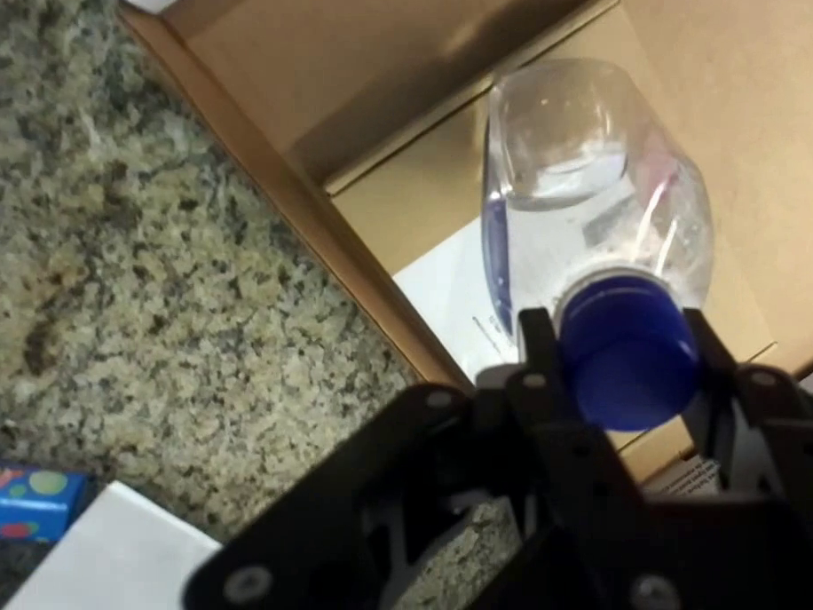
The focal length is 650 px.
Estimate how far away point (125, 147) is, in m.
0.30
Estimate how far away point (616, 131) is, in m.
0.20
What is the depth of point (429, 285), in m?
0.33
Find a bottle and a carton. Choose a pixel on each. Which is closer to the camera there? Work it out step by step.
Bottle: at (597, 231), depth ≈ 18.6 cm
Carton: at (334, 67), depth ≈ 30.1 cm
Comparison: 18.6 < 30.1
Answer: bottle
